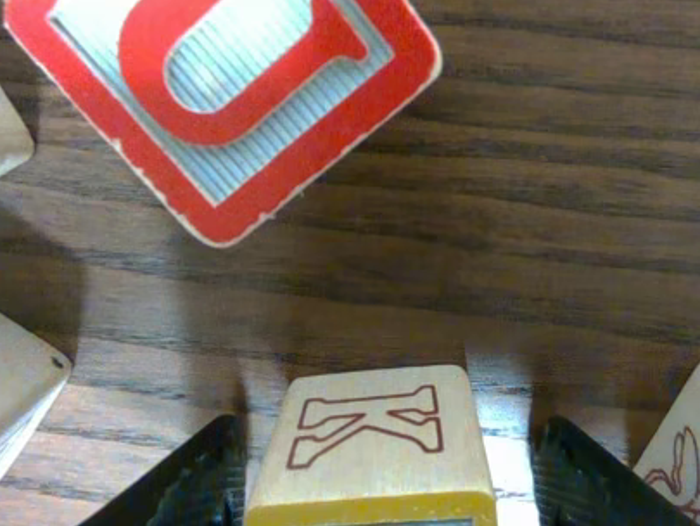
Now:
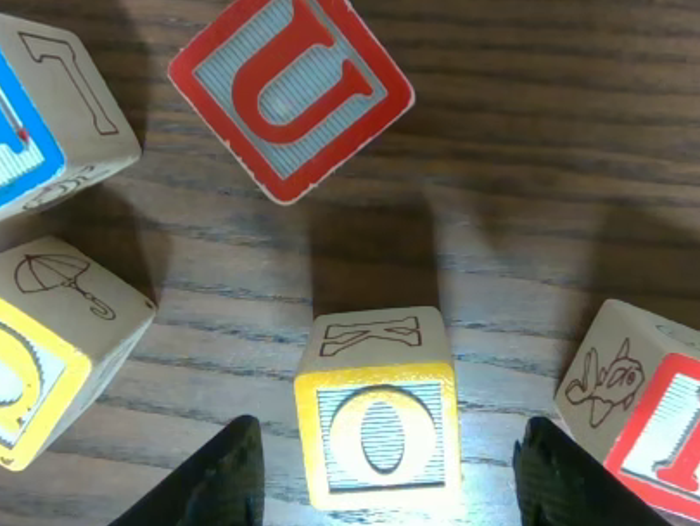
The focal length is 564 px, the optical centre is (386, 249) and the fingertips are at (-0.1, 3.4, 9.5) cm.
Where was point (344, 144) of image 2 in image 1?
[319, 145]
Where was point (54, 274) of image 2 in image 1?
out of view
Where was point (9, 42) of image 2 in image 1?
out of view
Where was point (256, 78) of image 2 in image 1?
[161, 29]
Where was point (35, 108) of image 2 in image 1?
out of view
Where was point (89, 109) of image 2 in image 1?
out of view
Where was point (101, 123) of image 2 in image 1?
out of view
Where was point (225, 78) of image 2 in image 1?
[107, 29]
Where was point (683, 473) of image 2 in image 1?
out of view
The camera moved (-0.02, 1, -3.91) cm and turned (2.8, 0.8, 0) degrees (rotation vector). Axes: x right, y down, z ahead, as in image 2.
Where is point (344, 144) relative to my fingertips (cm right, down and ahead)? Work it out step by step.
Same point in image 1: (319, 145)
Lens distortion: small
With the camera's turn undone = (319, 145) rotated by (-2.8, -0.8, 0) degrees = (312, 173)
Disparity in x = 312 - 344 = -32 px
Pixels from centre = 312 - 386 = -74 px
Depth = (focal length * move right - pixels from centre * move ahead) / disparity = (564 * (-0.02) - (-74) * (-3.91)) / (-32) = (-11.28 - 289.34) / (-32) = -300.62 / (-32) = 9.4 cm
Right of the camera = (x - centre x) * depth / focal length = (344 - 386) * 9.4 / 564 = -0.7 cm
Down from the camera = (y - centre y) * depth / focal length = (144 - 249) * 9.4 / 564 = -1.8 cm
From the fingertips = (right, down, depth) - fingertips = (-0.7, -1.8, 9.4) - (-0.1, 3.4, 9.5) = (-0.6, -5.2, -0.1) cm
Between the fingers? no
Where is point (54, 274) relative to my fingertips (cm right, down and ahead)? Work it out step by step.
Same point in image 1: out of view, so can't triangulate
Depth by eye ≈ 11.4 cm
Right of the camera = (x - centre x) * depth / focal length = (54 - 386) * 11.4 / 564 = -6.7 cm
Down from the camera = (y - centre y) * depth / focal length = (274 - 249) * 11.4 / 564 = 0.5 cm
From the fingertips = (right, down, depth) - fingertips = (-6.7, 0.5, 11.4) - (-0.1, 3.4, 9.5) = (-6.6, -2.9, 1.9) cm
Between the fingers? no
